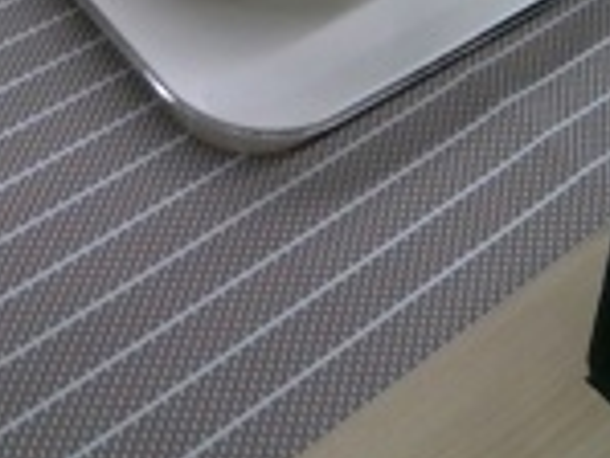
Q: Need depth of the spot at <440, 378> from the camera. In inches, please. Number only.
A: 8.2
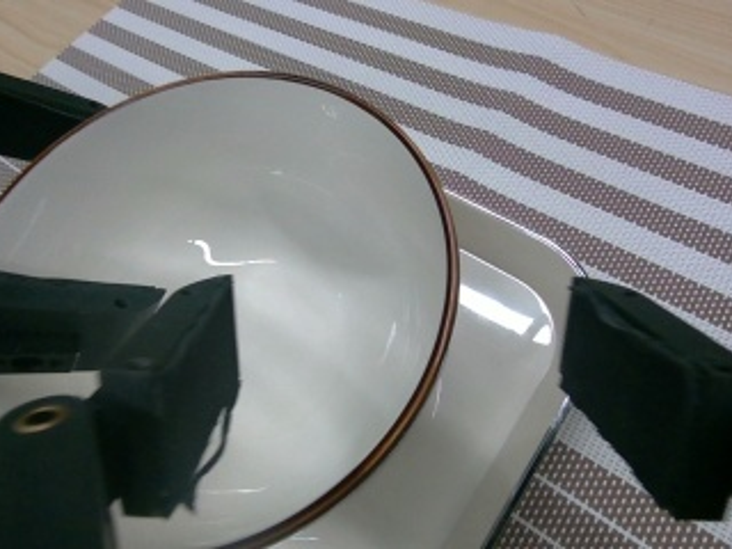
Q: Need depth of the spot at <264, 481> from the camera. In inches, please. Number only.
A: 5.8
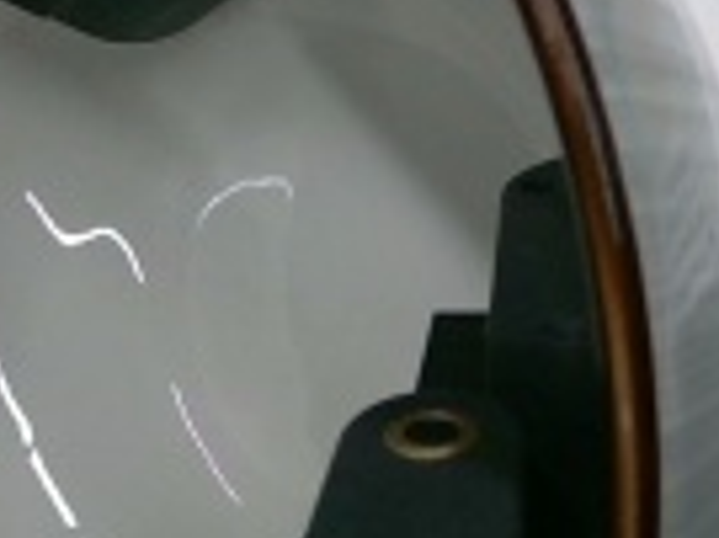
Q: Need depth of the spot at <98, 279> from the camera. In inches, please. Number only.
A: 6.6
